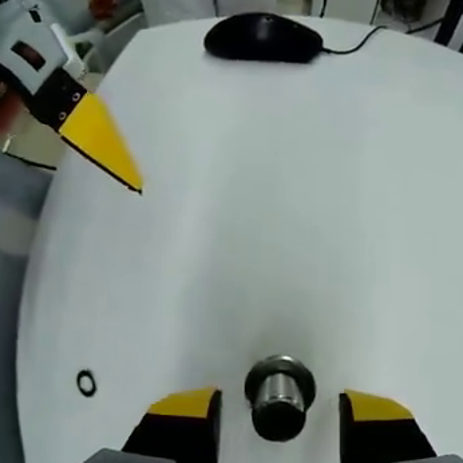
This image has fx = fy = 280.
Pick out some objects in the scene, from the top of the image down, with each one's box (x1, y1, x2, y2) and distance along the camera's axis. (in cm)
- black computer mouse: [205, 12, 324, 63]; 19.2 cm
- metal cylinder: [245, 355, 316, 442]; 9.7 cm
- black ring: [245, 355, 316, 409]; 13.8 cm

